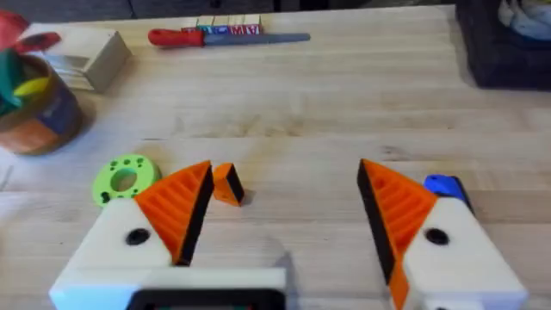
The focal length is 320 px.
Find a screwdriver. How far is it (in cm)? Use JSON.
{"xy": [165, 38], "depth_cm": 59.4}
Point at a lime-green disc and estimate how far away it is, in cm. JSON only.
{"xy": [131, 173], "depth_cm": 45.9}
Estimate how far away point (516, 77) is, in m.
0.478
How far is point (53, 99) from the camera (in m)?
0.454
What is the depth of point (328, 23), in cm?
62.2
